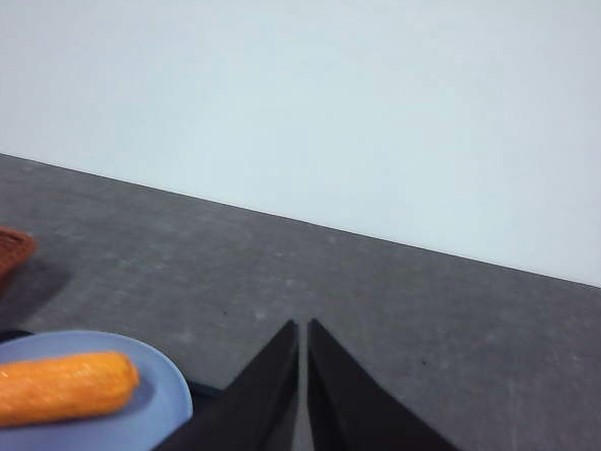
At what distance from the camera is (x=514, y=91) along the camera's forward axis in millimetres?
615

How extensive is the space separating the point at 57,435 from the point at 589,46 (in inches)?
27.90

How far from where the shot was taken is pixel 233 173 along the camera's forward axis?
0.740m

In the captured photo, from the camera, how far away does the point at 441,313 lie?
22.70 inches

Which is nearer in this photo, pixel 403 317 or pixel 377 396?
pixel 377 396

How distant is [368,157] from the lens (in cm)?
68.7

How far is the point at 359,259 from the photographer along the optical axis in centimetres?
67.2

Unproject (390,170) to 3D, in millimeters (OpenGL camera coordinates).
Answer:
(135, 83, -689)

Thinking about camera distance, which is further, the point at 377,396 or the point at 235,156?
the point at 235,156

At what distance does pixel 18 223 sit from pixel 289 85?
418 millimetres

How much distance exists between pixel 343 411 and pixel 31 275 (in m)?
0.541

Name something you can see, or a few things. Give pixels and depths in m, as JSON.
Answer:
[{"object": "corn", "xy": [51, 388], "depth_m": 0.338}, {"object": "plate", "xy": [161, 407], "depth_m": 0.374}]

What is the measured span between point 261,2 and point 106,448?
56.1 cm

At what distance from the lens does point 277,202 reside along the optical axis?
745mm

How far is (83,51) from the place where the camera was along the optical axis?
2.317ft

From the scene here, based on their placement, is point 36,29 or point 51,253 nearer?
point 51,253

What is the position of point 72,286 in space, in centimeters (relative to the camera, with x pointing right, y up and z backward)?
(-25.5, -6.8, -51.3)

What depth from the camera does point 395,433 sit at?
0.070m
